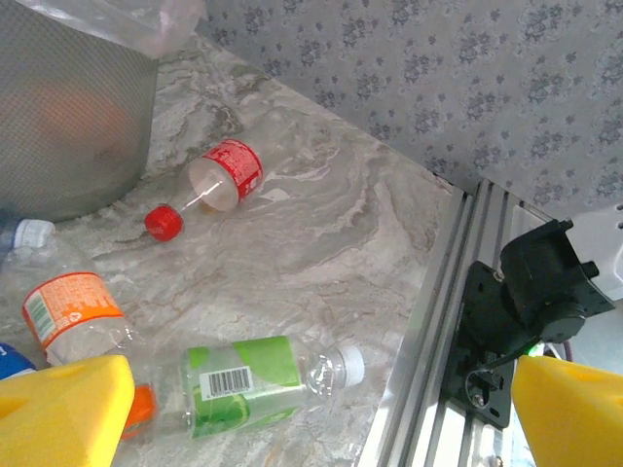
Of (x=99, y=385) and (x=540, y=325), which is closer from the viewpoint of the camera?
(x=99, y=385)

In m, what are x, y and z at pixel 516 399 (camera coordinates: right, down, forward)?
(0.049, 0.040, 0.092)

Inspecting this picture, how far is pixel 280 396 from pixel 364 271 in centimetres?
19.8

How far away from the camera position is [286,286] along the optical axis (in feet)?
1.26

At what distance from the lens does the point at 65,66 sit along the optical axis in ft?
0.78

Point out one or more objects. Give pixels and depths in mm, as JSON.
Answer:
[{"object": "red-label bottle", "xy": [219, 180], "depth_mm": 372}, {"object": "metal rail", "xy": [428, 321], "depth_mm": 420}, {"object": "orange-label bottle", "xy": [74, 311], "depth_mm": 246}, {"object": "green-label bottle", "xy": [243, 384], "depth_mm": 254}]

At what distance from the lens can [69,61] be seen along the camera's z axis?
0.783 ft

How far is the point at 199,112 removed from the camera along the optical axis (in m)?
0.51

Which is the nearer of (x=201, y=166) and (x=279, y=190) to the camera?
(x=201, y=166)

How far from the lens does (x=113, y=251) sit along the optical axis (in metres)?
0.34

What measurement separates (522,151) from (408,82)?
0.21 m

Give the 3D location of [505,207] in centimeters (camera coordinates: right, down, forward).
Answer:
(30.8, -4.3, 61.7)

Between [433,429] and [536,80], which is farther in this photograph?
[536,80]

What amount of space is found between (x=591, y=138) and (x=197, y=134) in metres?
0.56

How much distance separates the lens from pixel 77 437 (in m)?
0.07

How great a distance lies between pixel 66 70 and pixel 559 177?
2.149ft

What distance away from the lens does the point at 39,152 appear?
0.27 metres

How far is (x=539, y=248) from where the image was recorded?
0.34 meters
